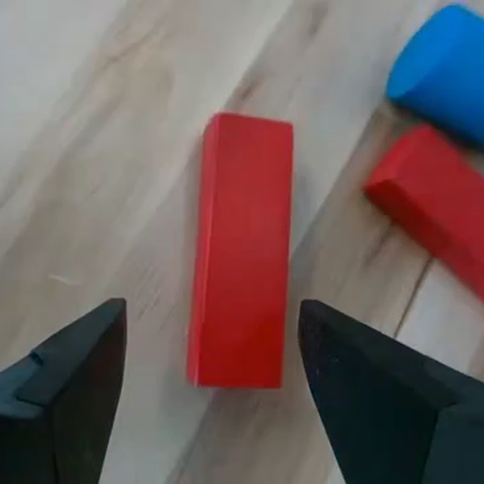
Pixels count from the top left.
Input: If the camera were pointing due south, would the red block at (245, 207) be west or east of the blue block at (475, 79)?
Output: East
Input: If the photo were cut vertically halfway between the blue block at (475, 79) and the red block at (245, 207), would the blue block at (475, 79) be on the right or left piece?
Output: Right
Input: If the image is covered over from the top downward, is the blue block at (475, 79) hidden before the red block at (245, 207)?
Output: Yes
